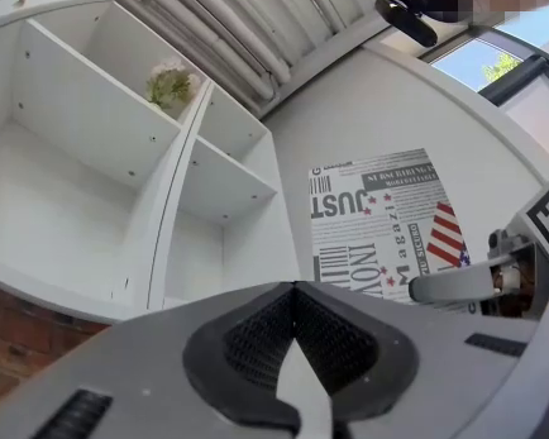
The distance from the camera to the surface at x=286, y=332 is 11 cm.
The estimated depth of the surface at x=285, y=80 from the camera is 111 cm.
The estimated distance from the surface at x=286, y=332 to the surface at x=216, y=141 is 76 cm.
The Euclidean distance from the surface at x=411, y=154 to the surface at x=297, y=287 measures 24 cm.
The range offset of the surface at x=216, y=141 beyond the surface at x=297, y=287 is 61 cm.
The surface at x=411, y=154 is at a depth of 21 cm.
